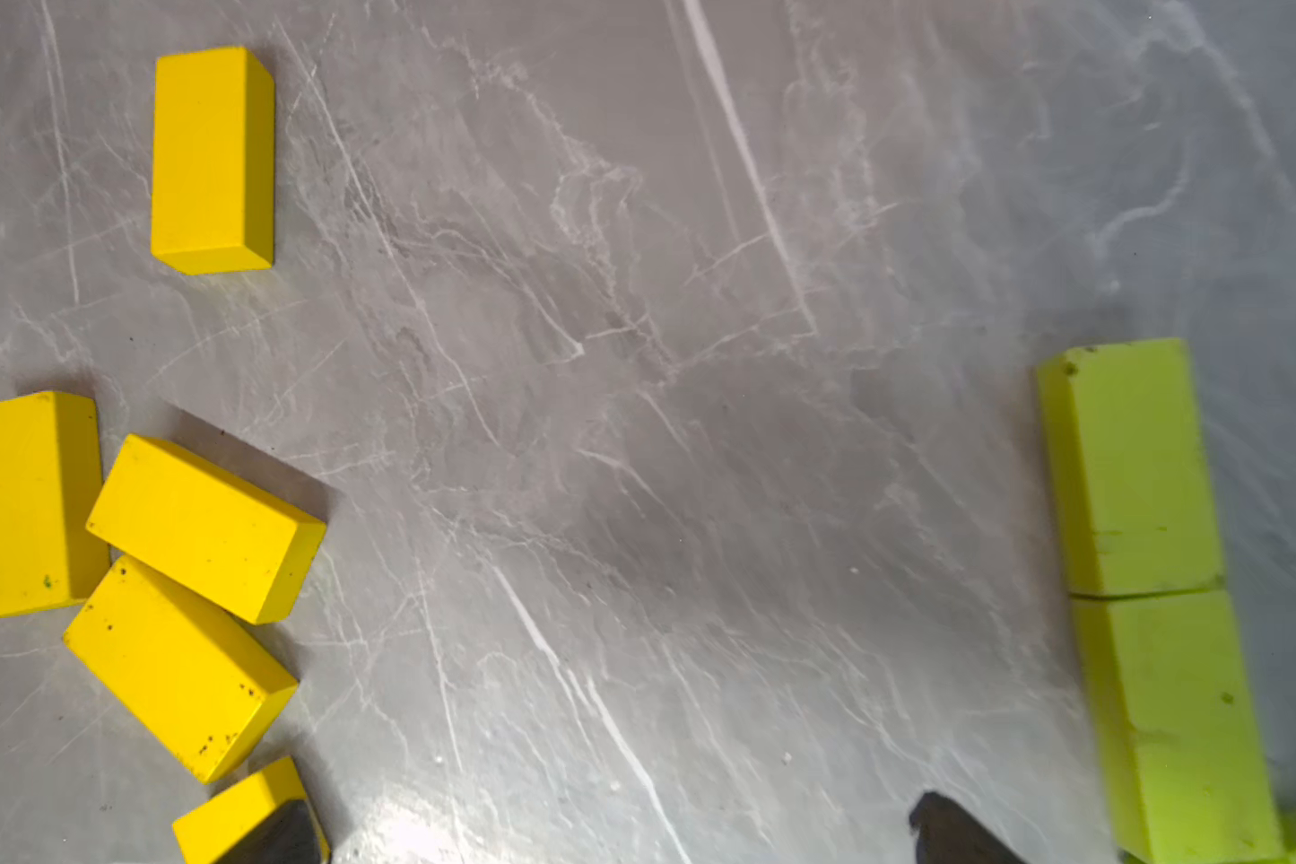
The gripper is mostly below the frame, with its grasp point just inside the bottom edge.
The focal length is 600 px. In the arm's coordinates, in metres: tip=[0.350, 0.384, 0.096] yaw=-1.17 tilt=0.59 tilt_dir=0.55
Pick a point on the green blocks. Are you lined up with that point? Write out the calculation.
Green blocks: at (1172, 691)
Going straight down, the gripper lands at: (648, 711)
Error right in the picture ≈ 0.131 m
Error up in the picture ≈ 0.012 m
Picture right, in the arm's axes = (cos(yaw), sin(yaw)) = (cos(-1.17), sin(-1.17)) = (0.390, -0.921)
Picture up, in the arm's axes = (-sin(yaw), cos(yaw)) = (0.921, 0.390)
Move = error right × picture right + error up × picture up = 0.131 × (0.390, -0.921) + 0.012 × (0.921, 0.390) = (0.062, -0.116) m
Goal = tip + move = (0.350, 0.384) + (0.062, -0.116) = (0.412, 0.268) m
Length of the move = √(0.062² + (-0.116)²) = 0.132 m
Lined up (within 0.02 m)? 0.132 ≥ 0.02, so no
